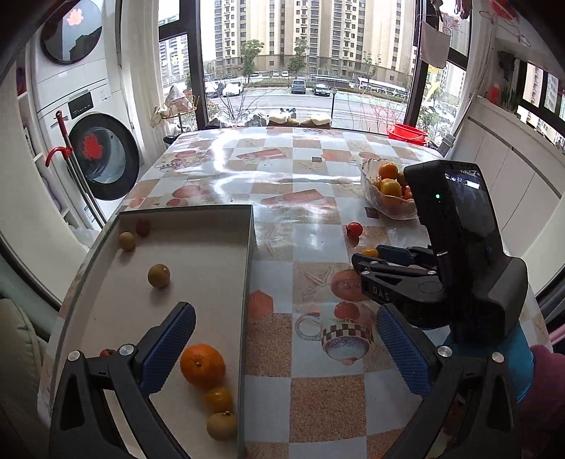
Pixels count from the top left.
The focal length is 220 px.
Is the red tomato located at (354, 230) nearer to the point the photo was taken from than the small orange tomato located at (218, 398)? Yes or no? no
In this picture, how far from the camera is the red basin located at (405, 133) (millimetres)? 1280 mm
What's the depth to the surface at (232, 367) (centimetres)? 16.3 cm
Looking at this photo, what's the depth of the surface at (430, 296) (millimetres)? 110 mm
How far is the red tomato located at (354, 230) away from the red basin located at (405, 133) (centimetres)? 151.7 cm
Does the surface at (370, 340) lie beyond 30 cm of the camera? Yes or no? no
